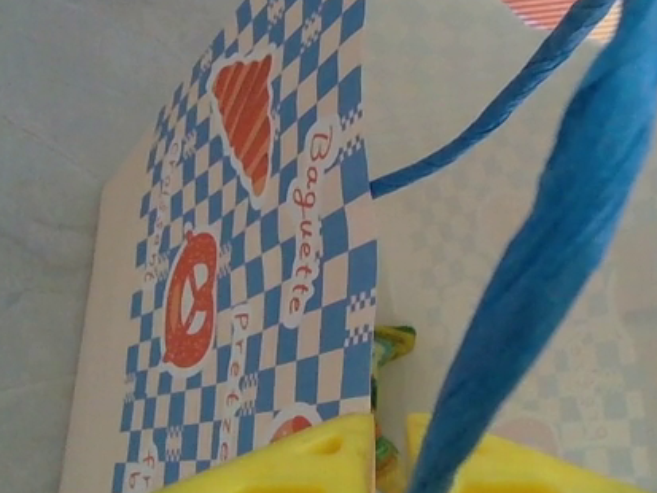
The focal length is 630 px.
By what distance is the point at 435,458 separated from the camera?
0.198ft

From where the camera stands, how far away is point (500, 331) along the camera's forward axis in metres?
0.053

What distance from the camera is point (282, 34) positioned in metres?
0.200

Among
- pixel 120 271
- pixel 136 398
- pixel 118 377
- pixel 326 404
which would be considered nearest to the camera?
pixel 326 404

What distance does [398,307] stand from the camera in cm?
39.9

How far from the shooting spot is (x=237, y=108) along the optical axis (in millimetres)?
222

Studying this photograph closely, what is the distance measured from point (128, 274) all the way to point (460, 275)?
17.9 centimetres

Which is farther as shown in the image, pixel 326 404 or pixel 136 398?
pixel 136 398

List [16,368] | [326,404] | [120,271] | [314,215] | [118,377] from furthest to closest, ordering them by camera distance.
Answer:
1. [16,368]
2. [120,271]
3. [118,377]
4. [314,215]
5. [326,404]

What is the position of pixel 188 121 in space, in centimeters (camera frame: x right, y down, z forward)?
(-5.8, -5.3, 26.6)

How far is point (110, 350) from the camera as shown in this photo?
0.301 meters

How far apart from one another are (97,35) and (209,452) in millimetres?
337

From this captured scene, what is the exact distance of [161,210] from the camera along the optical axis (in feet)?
0.908

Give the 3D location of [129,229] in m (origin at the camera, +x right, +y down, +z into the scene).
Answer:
(-0.097, -0.009, 0.316)

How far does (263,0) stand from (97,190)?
0.742 feet

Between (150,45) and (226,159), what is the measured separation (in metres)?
0.267

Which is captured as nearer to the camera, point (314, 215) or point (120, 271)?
point (314, 215)

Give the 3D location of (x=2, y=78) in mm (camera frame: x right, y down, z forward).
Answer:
(-198, -103, 391)

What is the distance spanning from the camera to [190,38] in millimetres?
464

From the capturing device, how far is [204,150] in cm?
24.3

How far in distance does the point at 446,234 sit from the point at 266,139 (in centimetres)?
19.2

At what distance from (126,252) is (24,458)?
0.418ft

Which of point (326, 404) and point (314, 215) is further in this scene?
point (314, 215)
